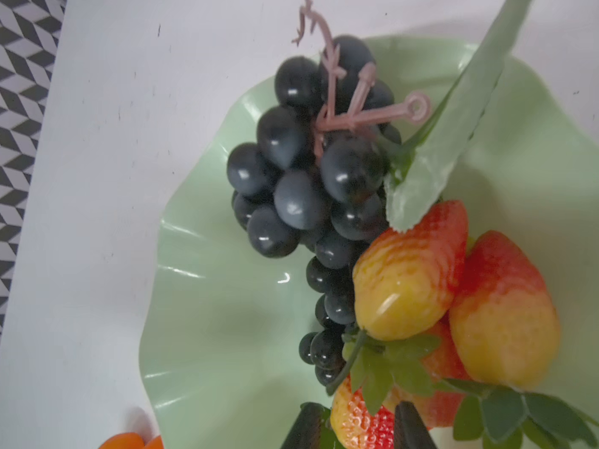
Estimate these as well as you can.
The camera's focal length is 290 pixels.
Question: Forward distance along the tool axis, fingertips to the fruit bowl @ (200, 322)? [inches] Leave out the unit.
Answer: 3.0

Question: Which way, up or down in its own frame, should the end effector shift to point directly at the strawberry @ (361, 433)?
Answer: down

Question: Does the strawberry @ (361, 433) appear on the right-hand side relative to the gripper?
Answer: Yes.

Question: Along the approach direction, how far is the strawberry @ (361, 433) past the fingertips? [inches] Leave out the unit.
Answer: 0.7

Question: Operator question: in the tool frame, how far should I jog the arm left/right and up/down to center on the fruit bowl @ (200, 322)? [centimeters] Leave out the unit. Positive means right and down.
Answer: -8.4, 2.9

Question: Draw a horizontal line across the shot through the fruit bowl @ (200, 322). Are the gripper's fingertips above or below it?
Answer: Below.

